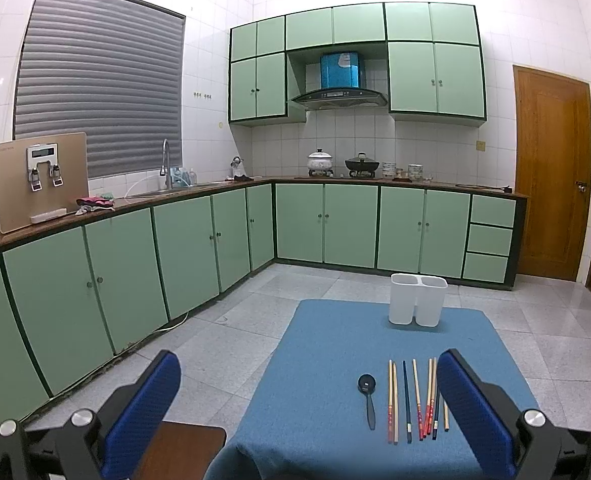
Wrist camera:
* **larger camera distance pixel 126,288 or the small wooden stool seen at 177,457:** pixel 126,288
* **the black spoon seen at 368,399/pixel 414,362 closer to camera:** the black spoon seen at 368,399
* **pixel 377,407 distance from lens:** 1.6 feet
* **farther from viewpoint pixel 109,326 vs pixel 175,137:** pixel 175,137
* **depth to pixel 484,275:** 7.2 feet
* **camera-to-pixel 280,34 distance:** 8.2 feet
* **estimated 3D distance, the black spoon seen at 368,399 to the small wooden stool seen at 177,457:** 1.8 feet
